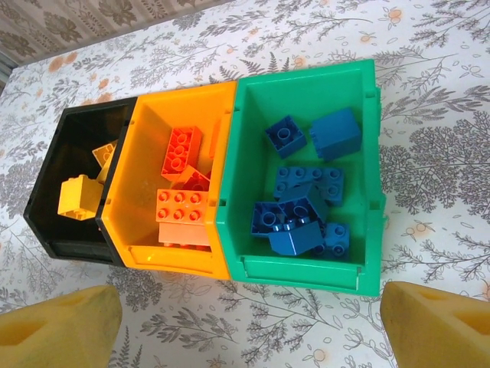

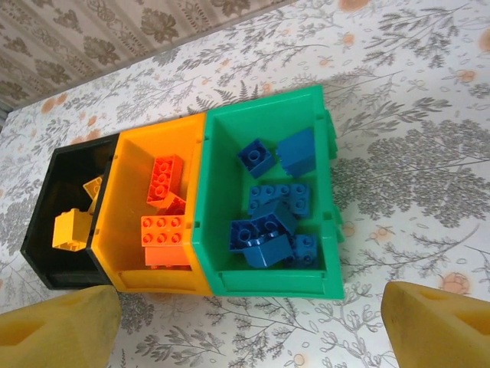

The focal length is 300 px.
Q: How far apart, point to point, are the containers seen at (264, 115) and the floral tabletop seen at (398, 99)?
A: Approx. 15 centimeters.
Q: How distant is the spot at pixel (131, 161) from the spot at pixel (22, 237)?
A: Approx. 29 centimeters.
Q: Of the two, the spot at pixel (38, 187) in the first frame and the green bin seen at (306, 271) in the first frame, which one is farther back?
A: The spot at pixel (38, 187) in the first frame.
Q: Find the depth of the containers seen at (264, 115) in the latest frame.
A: Approx. 30 centimeters.
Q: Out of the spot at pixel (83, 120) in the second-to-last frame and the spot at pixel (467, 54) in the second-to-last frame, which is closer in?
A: The spot at pixel (467, 54) in the second-to-last frame.
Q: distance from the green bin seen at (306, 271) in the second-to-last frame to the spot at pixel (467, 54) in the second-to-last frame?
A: Approx. 27 centimeters.
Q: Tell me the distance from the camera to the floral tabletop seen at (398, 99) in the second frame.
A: Approx. 32 centimeters.
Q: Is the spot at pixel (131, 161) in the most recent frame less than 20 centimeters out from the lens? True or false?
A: False.
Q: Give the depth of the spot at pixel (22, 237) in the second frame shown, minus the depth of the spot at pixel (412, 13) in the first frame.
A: 16 centimeters.
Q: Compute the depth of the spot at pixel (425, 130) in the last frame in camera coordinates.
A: Approx. 29 centimeters.
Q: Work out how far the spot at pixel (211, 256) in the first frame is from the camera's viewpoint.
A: Approx. 26 centimeters.
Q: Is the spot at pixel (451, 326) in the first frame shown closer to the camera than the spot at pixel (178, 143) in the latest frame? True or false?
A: True.
